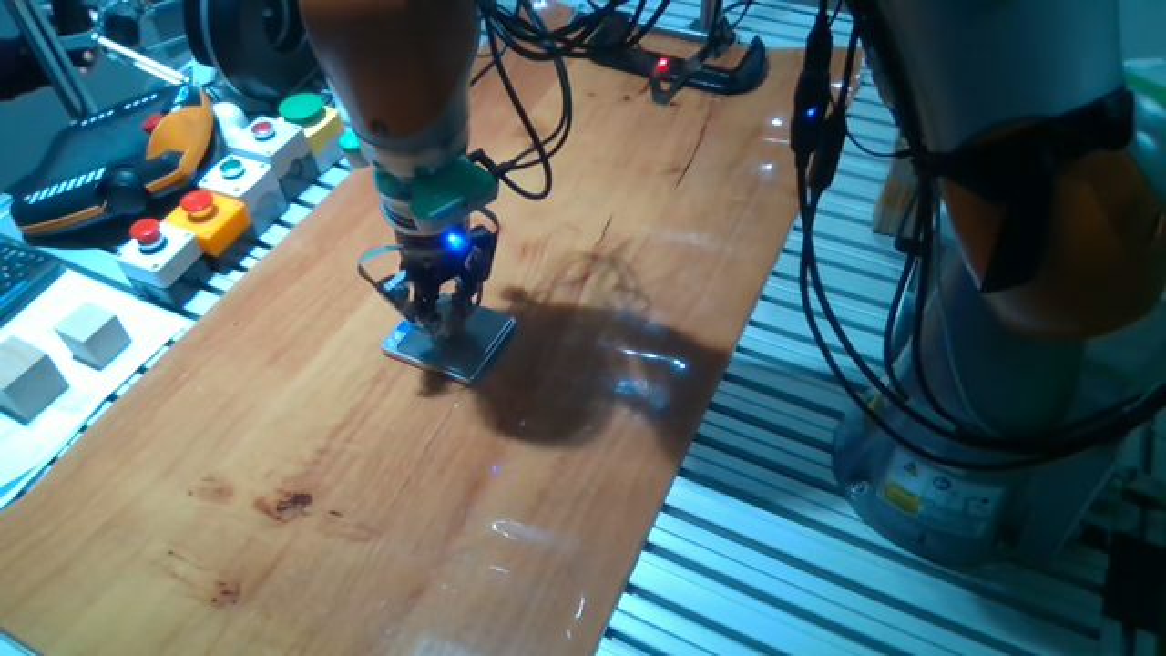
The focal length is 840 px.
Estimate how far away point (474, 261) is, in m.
0.935
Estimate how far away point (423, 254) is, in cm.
82.3
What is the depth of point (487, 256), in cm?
91.2
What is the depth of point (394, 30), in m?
0.607
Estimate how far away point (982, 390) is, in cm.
66.3
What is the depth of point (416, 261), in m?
0.835
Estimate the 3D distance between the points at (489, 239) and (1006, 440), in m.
0.531
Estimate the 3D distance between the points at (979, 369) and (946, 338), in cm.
3.5
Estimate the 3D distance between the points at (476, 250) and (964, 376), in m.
0.499
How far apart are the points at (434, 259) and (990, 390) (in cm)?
51.1
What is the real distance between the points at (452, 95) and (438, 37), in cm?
6.2
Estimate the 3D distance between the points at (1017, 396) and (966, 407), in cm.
3.8
